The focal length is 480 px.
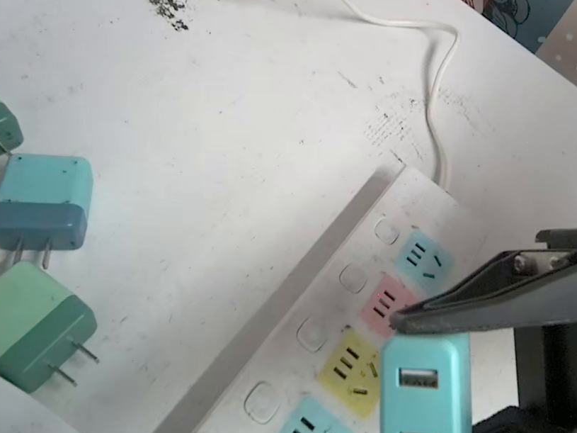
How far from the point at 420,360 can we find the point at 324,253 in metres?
0.190

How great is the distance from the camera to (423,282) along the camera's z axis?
0.988ft

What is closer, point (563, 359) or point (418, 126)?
point (563, 359)

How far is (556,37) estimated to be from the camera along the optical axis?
533 mm

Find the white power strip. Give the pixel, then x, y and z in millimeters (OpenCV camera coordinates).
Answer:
(356, 304), at (42, 48, 286)

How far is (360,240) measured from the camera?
308mm

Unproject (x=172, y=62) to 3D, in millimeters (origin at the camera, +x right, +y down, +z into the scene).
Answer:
(-86, -114, 391)

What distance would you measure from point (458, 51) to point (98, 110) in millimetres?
340

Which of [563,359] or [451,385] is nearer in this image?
[451,385]

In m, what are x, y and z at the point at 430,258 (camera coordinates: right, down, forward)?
(0.096, 0.026, 0.310)

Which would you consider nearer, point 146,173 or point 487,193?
point 146,173

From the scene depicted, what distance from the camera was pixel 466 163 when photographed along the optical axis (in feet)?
1.306

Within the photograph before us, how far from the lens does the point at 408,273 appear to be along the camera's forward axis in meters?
0.302

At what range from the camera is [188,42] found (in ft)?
1.326

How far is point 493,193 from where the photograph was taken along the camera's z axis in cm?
38.9

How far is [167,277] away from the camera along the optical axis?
1.015ft

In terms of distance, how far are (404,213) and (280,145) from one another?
10.9cm

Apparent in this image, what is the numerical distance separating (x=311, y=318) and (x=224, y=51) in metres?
0.233
